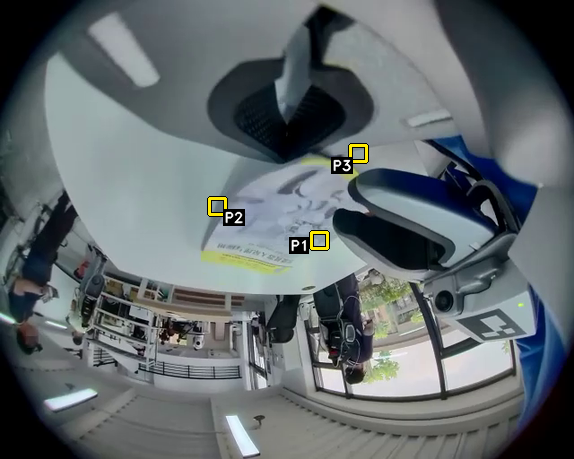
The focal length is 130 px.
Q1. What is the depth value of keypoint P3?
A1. 12.8 cm

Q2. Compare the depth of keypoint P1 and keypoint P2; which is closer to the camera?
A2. Keypoint P2

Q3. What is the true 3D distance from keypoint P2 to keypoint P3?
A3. 18.0 cm

